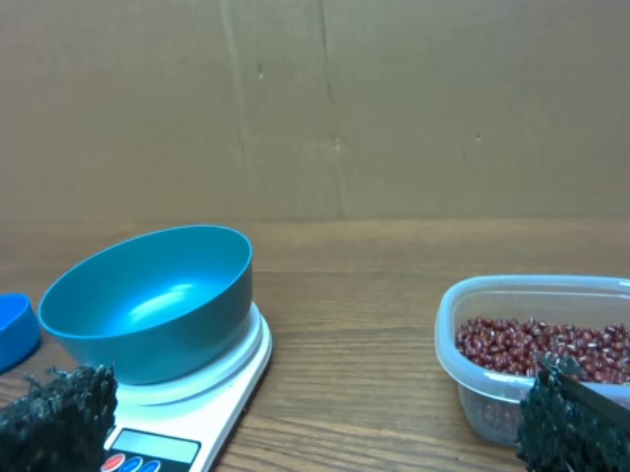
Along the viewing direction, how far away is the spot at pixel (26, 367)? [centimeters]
around 42.4 cm
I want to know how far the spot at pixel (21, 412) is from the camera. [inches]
around 2.7 in
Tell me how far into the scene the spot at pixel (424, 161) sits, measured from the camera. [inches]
around 23.0 in
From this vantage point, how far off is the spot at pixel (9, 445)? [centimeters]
around 6.5 cm
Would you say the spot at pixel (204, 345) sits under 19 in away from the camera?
yes
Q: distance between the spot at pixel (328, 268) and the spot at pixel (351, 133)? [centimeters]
around 20.1 cm
